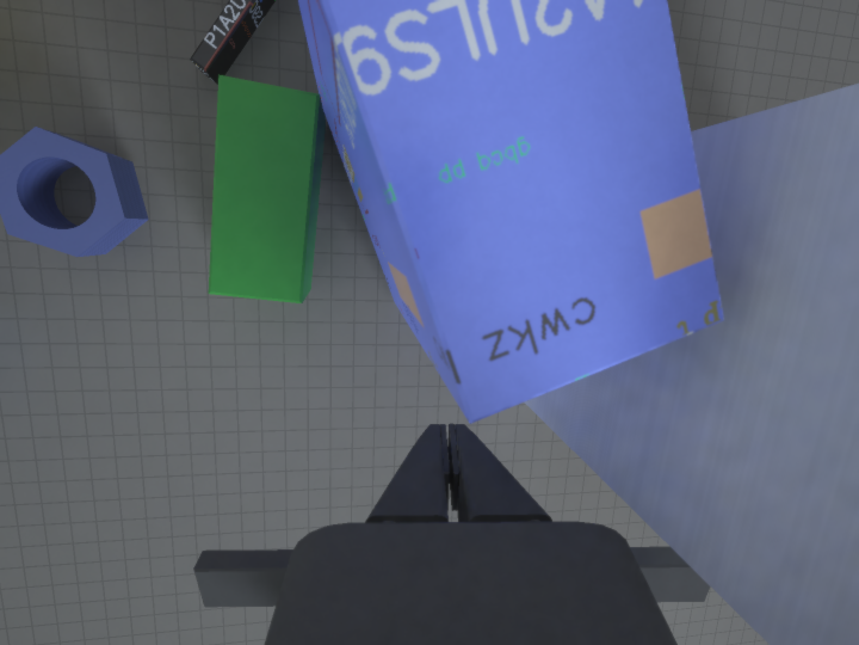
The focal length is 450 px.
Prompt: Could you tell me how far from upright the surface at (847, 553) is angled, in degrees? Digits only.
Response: 0

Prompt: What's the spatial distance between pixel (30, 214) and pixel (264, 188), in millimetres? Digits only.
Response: 86

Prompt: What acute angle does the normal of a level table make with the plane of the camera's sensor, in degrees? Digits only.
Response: 75

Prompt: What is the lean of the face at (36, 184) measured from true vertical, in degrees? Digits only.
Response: 0

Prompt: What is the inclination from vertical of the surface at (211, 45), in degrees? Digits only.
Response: 89

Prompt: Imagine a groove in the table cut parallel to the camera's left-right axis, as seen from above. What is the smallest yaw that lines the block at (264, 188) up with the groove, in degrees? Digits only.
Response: 82

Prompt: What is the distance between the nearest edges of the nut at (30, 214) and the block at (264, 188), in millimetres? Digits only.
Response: 35

